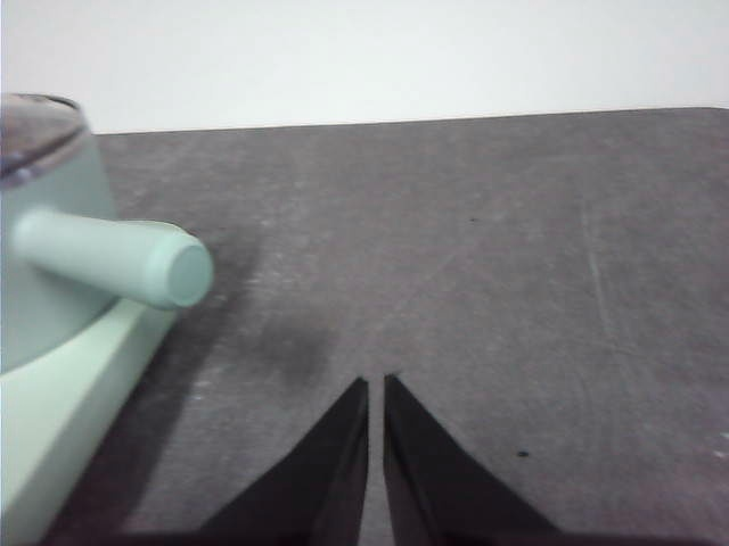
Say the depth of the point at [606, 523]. That's 8.7 in.
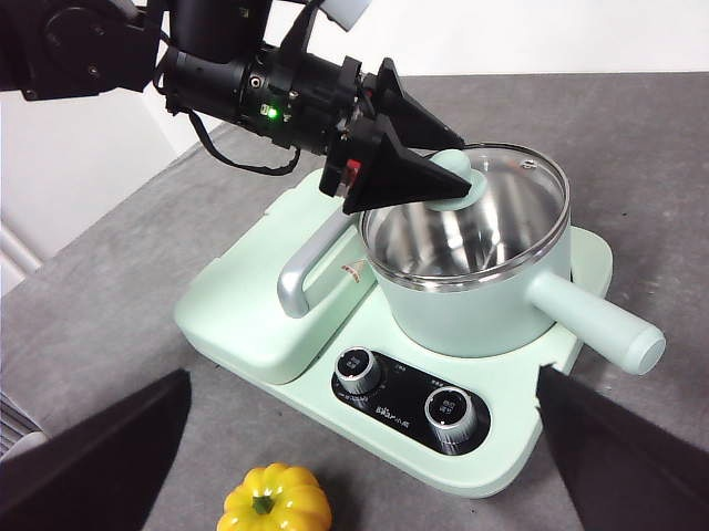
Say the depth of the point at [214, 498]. That's 17.1 in.
